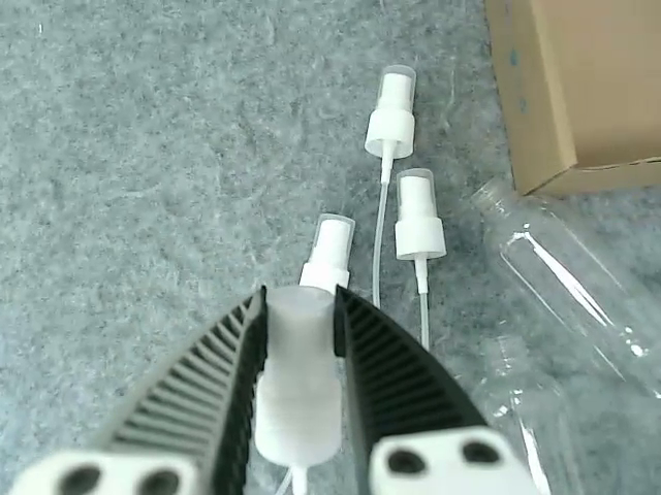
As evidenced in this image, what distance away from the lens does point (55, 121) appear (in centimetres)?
23.8

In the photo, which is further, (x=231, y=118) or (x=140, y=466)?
(x=231, y=118)

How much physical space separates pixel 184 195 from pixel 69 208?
0.058 m

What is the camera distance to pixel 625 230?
0.696ft

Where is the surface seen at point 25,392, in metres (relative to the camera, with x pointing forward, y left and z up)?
(0.225, 0.147, -0.067)

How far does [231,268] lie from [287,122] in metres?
0.077

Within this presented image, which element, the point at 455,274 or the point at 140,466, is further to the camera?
the point at 455,274

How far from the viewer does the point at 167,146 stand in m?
0.232

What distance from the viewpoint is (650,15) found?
0.767 ft

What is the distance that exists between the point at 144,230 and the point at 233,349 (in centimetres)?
14.2

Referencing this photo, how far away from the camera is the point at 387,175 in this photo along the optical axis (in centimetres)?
21.3

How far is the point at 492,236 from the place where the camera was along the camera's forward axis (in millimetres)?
216

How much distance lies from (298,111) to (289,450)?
15.6 centimetres

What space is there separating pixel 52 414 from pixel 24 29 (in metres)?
0.200

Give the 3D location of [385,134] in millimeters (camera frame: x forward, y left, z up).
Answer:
(214, -26, 54)

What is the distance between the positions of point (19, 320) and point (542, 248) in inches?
9.93

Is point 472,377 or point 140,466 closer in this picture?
point 140,466

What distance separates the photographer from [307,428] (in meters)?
0.141

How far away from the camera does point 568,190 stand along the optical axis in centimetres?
20.5

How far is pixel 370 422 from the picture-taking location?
0.087m

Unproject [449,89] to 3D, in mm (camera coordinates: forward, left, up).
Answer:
(226, -58, 79)
